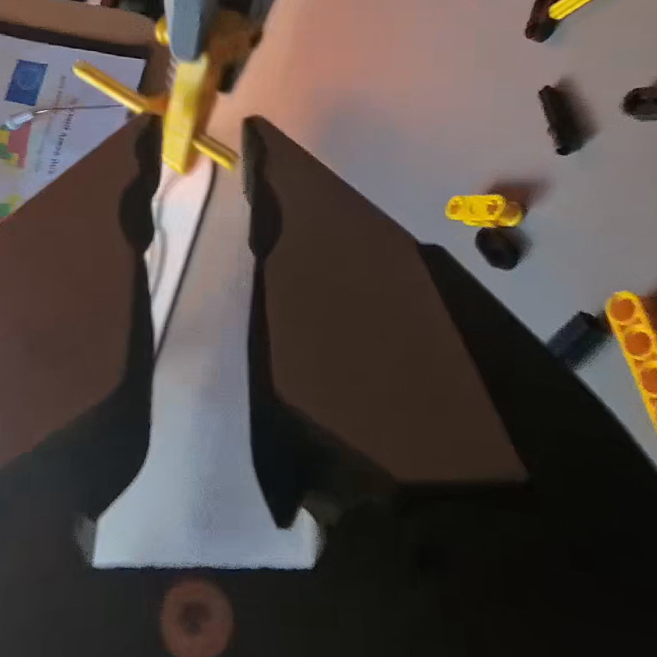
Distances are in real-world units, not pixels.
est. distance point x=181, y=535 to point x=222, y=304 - 121 millimeters
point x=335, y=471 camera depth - 73 millimeters
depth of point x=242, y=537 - 297 millimeters
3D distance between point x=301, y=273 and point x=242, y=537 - 229 millimeters
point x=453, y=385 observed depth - 81 millimeters
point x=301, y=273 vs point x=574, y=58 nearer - Point x=301, y=273
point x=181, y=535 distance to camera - 350 millimeters
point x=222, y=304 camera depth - 371 millimeters
